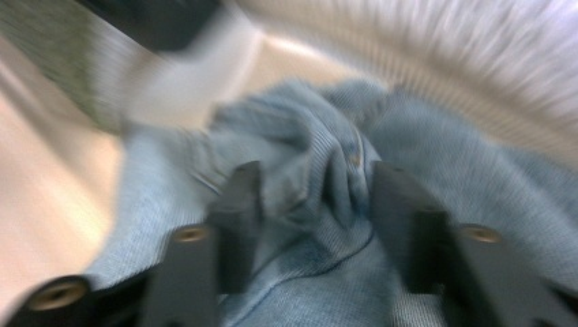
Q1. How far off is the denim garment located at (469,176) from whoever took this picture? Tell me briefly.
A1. Somewhere near 0.14m.

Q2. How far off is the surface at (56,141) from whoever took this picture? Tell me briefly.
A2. Somewhere near 0.22m.

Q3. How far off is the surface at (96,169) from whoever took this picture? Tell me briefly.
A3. Somewhere near 0.21m.

